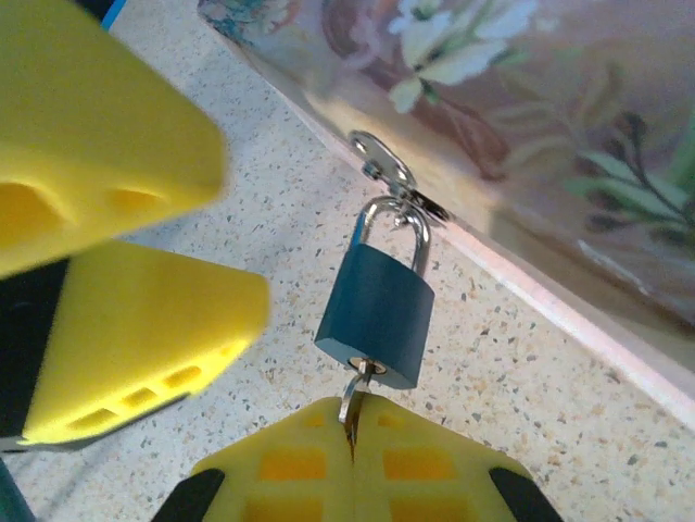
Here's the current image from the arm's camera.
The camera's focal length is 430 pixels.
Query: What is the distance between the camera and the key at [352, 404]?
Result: 8.5cm
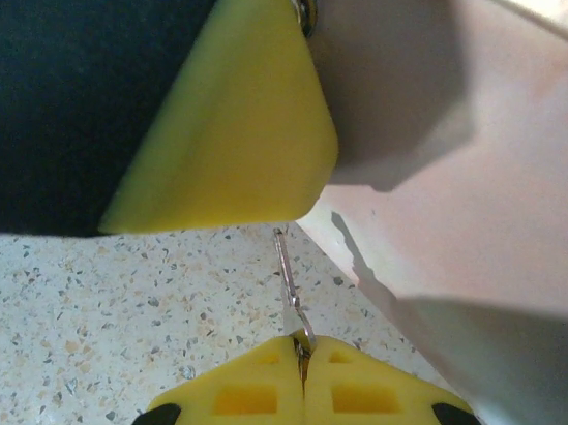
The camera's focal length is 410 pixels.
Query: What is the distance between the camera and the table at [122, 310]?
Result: 15.6cm
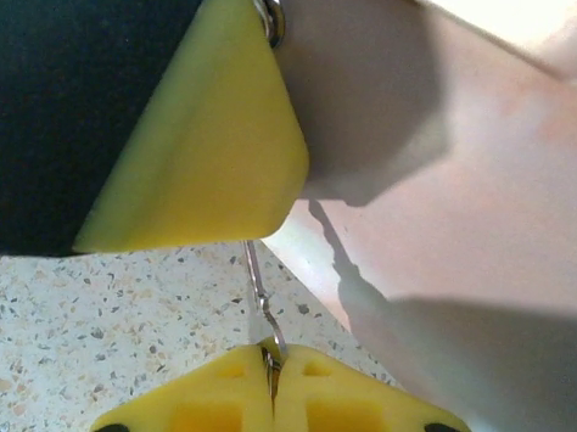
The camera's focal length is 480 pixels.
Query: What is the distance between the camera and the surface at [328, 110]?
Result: 9.6cm
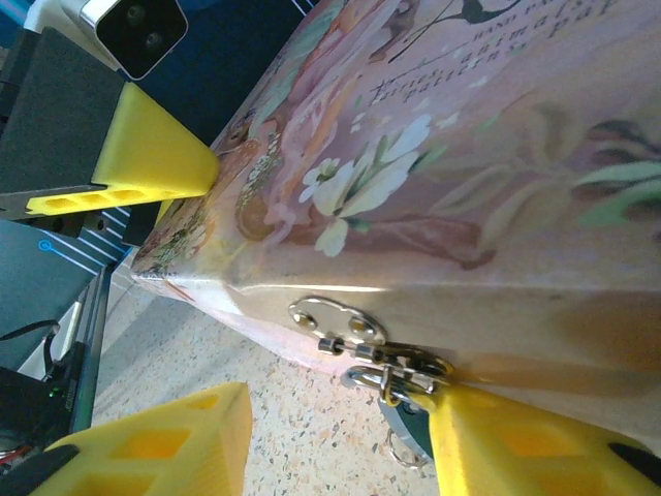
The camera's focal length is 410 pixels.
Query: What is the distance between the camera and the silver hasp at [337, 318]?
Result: 7.9cm
